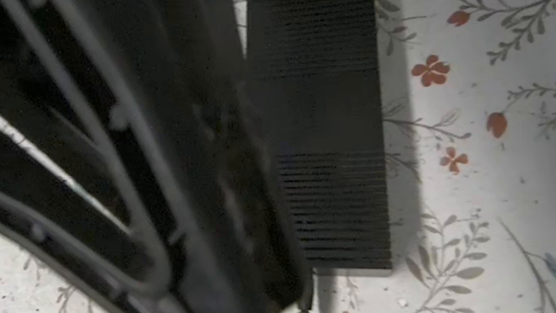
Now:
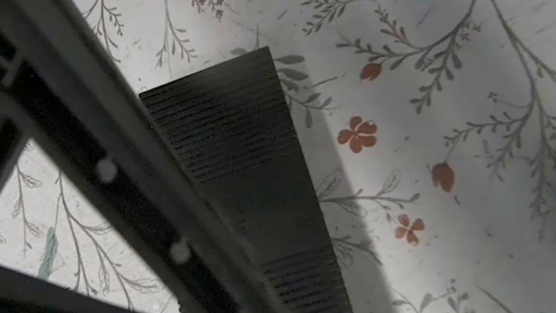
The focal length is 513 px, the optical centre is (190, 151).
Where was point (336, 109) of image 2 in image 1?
[417, 44]
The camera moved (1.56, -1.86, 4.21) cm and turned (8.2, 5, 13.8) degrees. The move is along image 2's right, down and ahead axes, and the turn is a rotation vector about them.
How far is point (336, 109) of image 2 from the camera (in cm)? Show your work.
Match in image 1: (417, 44)
Lens distortion: small, but non-square pixels can throw off triangulation
Depth by eye: about 24.5 cm
